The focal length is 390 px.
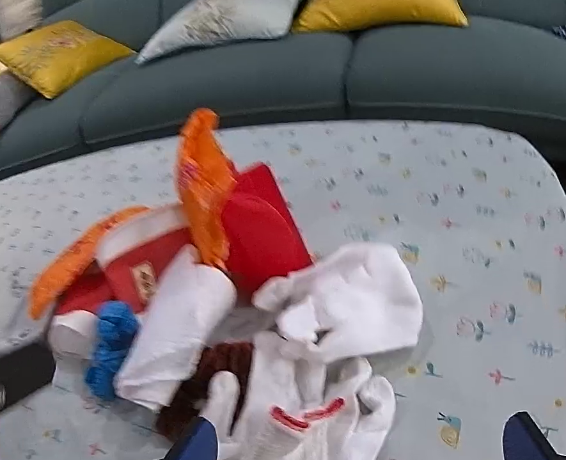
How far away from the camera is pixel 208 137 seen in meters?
0.230

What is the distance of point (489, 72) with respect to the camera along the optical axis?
0.705 metres

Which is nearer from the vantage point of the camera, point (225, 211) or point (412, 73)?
point (225, 211)

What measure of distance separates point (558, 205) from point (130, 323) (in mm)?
368

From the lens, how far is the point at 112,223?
322mm

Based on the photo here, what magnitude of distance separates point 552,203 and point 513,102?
51.2 centimetres

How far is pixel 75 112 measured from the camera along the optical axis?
39.44 inches

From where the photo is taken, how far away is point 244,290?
0.278m

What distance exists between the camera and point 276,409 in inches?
6.80

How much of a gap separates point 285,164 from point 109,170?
25.7cm

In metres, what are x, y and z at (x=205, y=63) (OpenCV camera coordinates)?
(-0.201, -0.411, 0.905)

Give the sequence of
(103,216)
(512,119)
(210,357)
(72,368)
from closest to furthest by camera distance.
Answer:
1. (210,357)
2. (72,368)
3. (103,216)
4. (512,119)

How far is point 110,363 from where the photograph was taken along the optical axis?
240 millimetres

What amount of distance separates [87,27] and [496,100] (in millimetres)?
1519

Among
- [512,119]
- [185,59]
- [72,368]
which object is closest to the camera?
[72,368]

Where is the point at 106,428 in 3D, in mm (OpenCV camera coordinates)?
(-131, 128, 234)

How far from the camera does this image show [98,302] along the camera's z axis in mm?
273

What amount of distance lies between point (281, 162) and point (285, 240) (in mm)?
177

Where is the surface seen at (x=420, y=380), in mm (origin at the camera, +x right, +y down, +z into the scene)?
(82, 90, 216)

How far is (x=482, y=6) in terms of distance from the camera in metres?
0.996

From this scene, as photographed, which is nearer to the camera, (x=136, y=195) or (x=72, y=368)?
(x=72, y=368)

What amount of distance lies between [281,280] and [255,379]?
0.221 ft

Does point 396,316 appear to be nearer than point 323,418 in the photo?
No
